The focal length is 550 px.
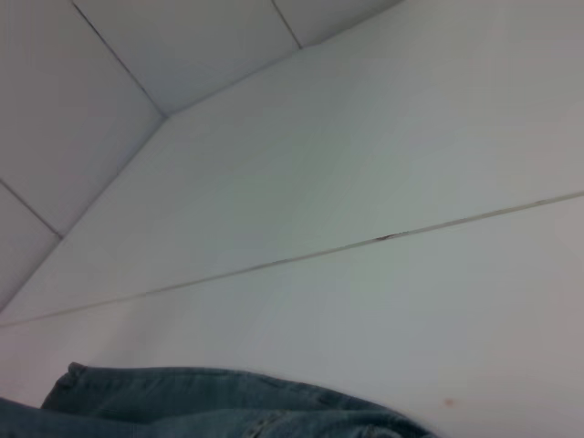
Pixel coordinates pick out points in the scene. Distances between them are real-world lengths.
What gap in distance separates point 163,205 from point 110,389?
1.251 feet

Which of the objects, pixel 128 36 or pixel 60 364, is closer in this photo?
pixel 60 364

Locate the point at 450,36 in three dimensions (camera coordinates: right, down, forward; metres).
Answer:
(0.183, -0.221, 0.671)

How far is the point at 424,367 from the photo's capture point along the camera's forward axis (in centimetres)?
31.4

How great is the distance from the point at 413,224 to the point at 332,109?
0.33 metres

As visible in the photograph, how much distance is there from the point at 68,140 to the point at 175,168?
0.24 meters

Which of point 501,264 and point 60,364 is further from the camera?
point 60,364

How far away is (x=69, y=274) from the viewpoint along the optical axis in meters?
0.85

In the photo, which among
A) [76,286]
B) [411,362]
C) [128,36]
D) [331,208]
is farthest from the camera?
[128,36]

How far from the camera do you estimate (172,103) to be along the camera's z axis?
1.18 metres

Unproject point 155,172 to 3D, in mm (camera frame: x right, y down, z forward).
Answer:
(-256, -87, 996)

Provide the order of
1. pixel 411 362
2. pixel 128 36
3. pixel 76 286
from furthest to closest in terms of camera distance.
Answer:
1. pixel 128 36
2. pixel 76 286
3. pixel 411 362

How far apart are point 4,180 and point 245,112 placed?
415 millimetres

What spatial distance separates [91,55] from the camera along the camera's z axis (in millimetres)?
1089

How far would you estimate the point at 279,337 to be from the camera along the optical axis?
1.357ft

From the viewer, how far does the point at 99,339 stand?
60.3 centimetres

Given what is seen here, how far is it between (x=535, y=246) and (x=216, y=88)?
905 millimetres

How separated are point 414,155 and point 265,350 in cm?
22.3

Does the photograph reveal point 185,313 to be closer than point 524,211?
No

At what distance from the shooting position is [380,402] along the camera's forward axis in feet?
1.03

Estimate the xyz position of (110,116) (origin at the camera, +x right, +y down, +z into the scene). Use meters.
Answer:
(-0.371, -0.206, 1.102)

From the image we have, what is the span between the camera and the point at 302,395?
348 mm

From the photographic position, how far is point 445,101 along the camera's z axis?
0.55 meters
